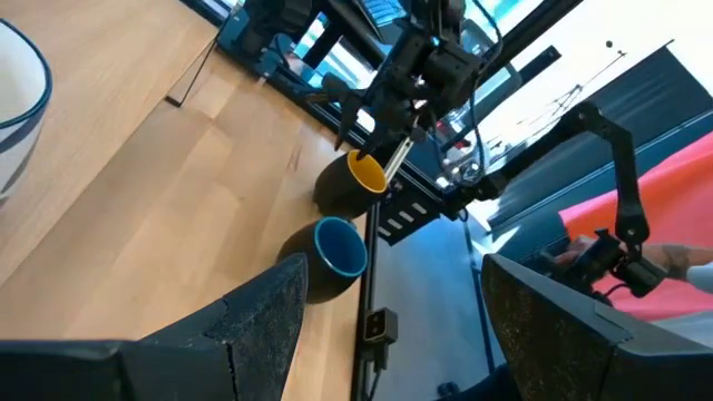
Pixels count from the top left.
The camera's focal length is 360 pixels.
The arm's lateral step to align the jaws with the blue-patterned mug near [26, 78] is 16.4 centimeters to the left.
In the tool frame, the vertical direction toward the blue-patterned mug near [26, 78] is up.
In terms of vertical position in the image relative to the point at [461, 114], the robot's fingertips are further down.
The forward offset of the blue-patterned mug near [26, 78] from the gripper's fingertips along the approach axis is 7.7 centimeters.
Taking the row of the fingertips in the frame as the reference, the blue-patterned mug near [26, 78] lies above it.
